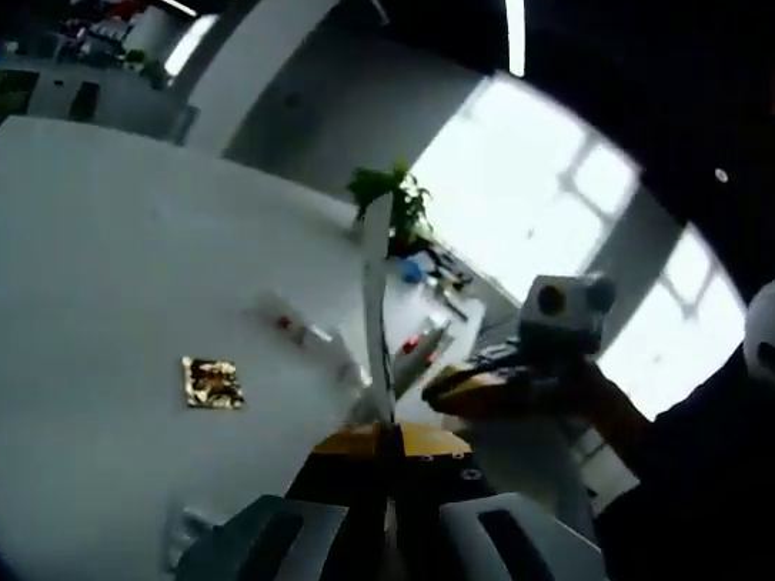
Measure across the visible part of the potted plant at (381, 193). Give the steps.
Real span ≈ 38.8 cm
Opposite edges: (356, 170), (423, 232)
Span in pixels = √((423 - 356)² + (232 - 170)²) = 91 px
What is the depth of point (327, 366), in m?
0.414
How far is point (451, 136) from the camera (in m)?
2.385
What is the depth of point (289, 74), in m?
2.650
